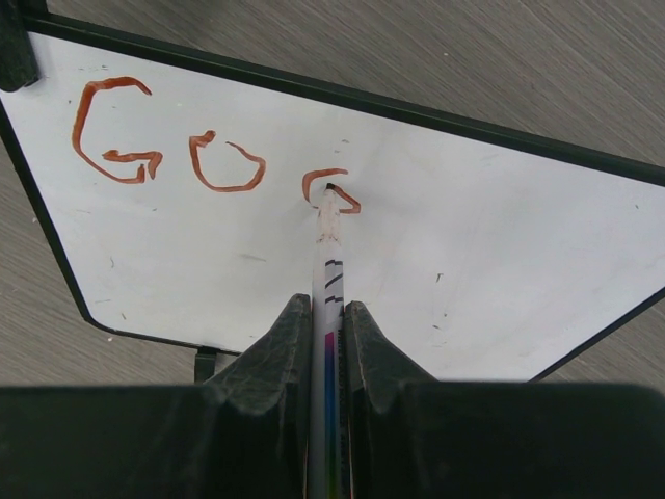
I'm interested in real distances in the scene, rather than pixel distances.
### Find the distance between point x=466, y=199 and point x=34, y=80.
As the crow flies, point x=466, y=199 to point x=34, y=80 is 157 mm.

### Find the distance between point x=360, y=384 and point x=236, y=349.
As the crow flies, point x=360, y=384 to point x=236, y=349 is 237 mm.

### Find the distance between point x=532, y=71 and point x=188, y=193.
As the crow flies, point x=532, y=71 to point x=188, y=193 is 284 mm.

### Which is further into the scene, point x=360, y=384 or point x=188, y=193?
From the camera's viewpoint, the farther of point x=360, y=384 and point x=188, y=193 is point x=188, y=193.

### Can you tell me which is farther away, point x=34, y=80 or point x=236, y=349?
Checking point x=34, y=80 against point x=236, y=349, the farther from the camera turns out to be point x=236, y=349.

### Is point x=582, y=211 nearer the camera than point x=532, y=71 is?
yep

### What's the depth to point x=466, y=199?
The distance between the lens and point x=466, y=199 is 176 mm.

